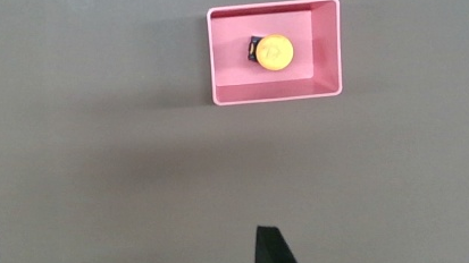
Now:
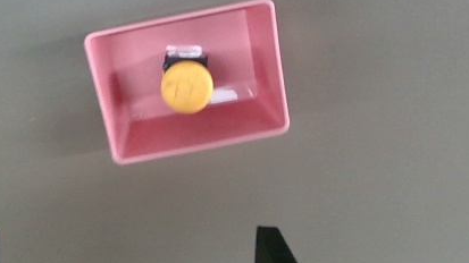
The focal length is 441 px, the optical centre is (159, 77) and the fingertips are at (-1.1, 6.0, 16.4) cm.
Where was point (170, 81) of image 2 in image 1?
[265, 45]
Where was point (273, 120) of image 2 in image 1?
[328, 88]
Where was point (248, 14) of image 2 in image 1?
[313, 14]
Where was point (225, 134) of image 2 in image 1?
[294, 93]
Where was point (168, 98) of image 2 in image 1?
[261, 58]
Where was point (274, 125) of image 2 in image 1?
[330, 90]
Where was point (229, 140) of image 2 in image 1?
[298, 95]
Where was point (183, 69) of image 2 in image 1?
[274, 38]
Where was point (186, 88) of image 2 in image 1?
[275, 51]
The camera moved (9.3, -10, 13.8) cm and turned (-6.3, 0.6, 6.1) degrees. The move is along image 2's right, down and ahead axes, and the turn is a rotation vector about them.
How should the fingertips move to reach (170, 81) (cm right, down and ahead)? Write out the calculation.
In image 1: (265, 45)
Lens distortion: small
Without the rotation = (265, 45) rotated by (6.3, -0.6, -6.1) degrees = (255, -15)
Shift in y = -15 - 81 = -96 px
Pixels from centre = -15 - 77 = -92 px
Depth = (focal length * move down - pixels from centre * move ahead) / shift = (441 * (-10) - (-92) * 13.8) / (-96) = (-4410 - (-1269.6)) / (-96) = -3140.4 / (-96) = 32.7 cm
Right of the camera = (x - centre x) * depth / focal length = (170 - 159) * 32.7 / 441 = 0.8 cm
Down from the camera = (y - centre y) * depth / focal length = (81 - 77) * 32.7 / 441 = 0.3 cm
Offset = (right, down, depth) - fingertips = (0.8, 0.3, 32.7) - (-1.1, 6.0, 16.4) = (1.9, -5.7, 16.3) cm
If I closed now, would that point be between the fingertips? no
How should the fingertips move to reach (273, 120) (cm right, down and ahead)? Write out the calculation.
In image 1: (328, 88)
Lens distortion: small
Without the rotation = (328, 88) rotated by (6.3, -0.6, -6.1) degrees = (321, 22)
Shift in y = 22 - 120 = -98 px
Pixels from centre = 22 - 77 = -55 px
Depth = (focal length * move down - pixels from centre * move ahead) / shift = (441 * (-10) - (-55) * 13.8) / (-98) = (-4410 - (-759)) / (-98) = -3651 / (-98) = 37.3 cm
Right of the camera = (x - centre x) * depth / focal length = (273 - 159) * 37.3 / 441 = 9.6 cm
Down from the camera = (y - centre y) * depth / focal length = (120 - 77) * 37.3 / 441 = 3.6 cm
Offset = (right, down, depth) - fingertips = (9.6, 3.6, 37.3) - (-1.1, 6.0, 16.4) = (10.7, -2.4, 20.9) cm
If I closed now, would that point be between the fingertips? no
